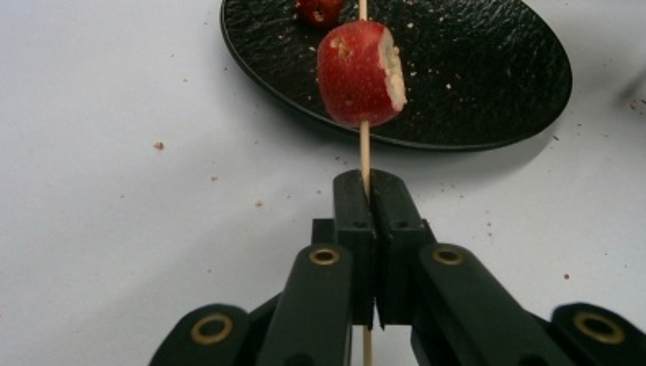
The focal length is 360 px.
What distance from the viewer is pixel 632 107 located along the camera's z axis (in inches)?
8.93

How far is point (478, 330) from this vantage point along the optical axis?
0.051 meters

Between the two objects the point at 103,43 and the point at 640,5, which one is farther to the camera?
the point at 640,5

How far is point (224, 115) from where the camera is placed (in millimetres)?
181

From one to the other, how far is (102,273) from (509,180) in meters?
0.184

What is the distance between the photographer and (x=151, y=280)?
12.9 cm

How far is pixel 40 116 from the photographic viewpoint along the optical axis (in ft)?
0.548

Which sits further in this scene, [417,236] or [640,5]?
[640,5]

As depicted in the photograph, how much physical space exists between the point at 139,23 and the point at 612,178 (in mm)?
287

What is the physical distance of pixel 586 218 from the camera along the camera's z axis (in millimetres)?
168

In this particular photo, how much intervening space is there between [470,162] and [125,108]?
17.6 centimetres

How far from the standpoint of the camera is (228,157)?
0.543ft

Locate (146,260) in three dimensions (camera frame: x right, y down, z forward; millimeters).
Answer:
(-66, 29, 133)

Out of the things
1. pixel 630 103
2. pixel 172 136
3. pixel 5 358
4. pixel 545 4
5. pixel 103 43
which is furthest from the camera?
pixel 545 4

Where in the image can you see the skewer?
[362,152]

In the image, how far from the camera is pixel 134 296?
125 mm

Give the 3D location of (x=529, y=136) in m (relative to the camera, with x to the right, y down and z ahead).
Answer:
(0.097, -0.022, 0.164)

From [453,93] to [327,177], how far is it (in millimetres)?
90
